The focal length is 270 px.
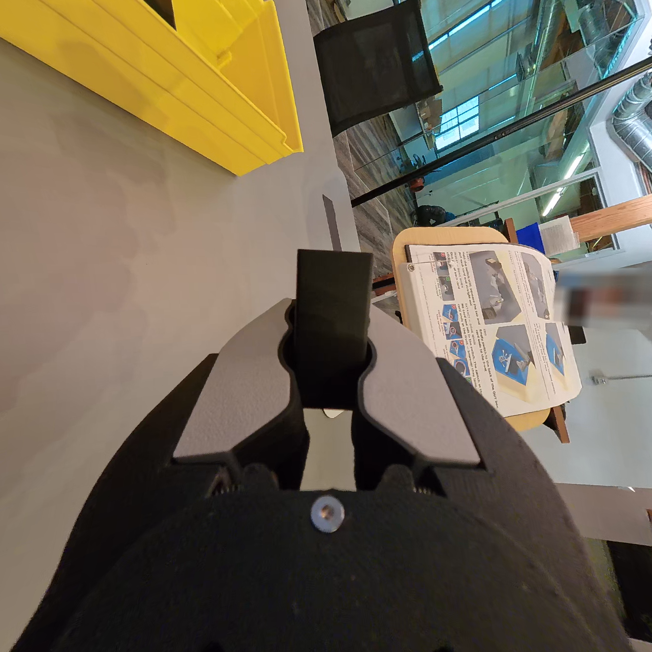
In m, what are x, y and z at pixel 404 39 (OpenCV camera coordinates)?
(0.305, -1.108, 1.057)

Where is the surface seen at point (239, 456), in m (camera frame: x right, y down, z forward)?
(-0.020, 0.030, 0.063)

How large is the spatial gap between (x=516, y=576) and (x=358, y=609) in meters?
0.03

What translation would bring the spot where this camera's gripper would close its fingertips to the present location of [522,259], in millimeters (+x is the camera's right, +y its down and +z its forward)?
(352, -108, 348)

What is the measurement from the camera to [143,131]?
0.906 ft

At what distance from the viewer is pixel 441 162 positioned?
1.63 m

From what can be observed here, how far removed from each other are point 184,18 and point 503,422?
54.4 cm

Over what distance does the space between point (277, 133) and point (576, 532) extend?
37.6cm

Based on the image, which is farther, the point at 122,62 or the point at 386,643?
the point at 122,62

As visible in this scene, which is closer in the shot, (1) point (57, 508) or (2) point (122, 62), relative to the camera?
(1) point (57, 508)

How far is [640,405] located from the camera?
3.40 meters

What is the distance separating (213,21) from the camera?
357 millimetres

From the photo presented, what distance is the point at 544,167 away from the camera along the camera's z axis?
4260mm

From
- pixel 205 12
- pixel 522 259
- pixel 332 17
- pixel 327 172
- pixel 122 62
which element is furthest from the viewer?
pixel 332 17

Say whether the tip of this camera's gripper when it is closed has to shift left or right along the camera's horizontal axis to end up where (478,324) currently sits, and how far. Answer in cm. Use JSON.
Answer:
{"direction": "right", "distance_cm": 24.5}

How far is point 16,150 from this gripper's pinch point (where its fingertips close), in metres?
0.25

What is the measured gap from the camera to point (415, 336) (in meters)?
0.10

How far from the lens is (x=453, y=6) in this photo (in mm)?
4435

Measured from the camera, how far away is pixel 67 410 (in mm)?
185

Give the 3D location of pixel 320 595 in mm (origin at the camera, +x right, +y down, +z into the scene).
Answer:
(-1, 40, 40)

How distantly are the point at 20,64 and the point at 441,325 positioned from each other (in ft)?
1.63

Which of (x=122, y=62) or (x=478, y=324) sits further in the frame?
(x=478, y=324)

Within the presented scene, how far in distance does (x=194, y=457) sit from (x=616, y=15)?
208.05 inches

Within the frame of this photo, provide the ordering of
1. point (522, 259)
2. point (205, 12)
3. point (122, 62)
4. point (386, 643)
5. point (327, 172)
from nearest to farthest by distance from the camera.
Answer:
point (386, 643)
point (122, 62)
point (205, 12)
point (522, 259)
point (327, 172)

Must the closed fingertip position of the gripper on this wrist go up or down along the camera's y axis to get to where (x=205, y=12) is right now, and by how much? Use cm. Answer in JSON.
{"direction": "up", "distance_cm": 38.6}

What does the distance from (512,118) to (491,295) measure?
5.94m

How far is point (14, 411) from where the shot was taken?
0.17 metres
